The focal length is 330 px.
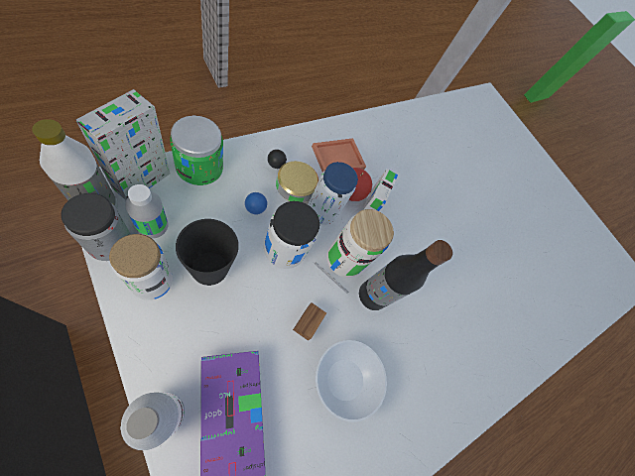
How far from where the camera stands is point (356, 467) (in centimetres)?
51.9

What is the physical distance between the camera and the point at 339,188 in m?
0.567

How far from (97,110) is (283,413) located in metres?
0.520

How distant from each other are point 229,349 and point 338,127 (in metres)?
0.554

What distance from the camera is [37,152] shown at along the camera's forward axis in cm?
146.0

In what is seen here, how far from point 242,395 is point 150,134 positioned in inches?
16.61

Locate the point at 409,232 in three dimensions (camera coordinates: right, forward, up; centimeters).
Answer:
(20.0, 73.1, 1.2)

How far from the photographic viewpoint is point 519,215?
33.02 inches

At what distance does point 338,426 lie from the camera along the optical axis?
1.760 feet

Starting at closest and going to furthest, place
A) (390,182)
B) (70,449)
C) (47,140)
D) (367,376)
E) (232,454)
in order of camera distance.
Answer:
(47,140)
(232,454)
(367,376)
(390,182)
(70,449)

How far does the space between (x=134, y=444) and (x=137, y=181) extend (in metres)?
0.400

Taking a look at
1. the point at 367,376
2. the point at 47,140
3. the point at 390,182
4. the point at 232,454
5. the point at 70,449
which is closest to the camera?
the point at 47,140

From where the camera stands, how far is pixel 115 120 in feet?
1.527

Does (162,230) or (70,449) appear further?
(70,449)

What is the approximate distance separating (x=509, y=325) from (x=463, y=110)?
0.606 meters

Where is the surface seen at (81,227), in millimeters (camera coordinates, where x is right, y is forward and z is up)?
(-320, 455, 14)

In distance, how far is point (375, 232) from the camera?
53.4 cm

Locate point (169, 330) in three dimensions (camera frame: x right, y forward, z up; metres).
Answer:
(-0.235, 0.531, -0.147)

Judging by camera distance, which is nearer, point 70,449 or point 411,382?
point 411,382

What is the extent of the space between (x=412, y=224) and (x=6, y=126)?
1.800 meters

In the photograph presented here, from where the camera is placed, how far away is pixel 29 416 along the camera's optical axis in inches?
31.07

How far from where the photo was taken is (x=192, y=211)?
0.624 meters

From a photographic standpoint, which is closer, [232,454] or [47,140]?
[47,140]
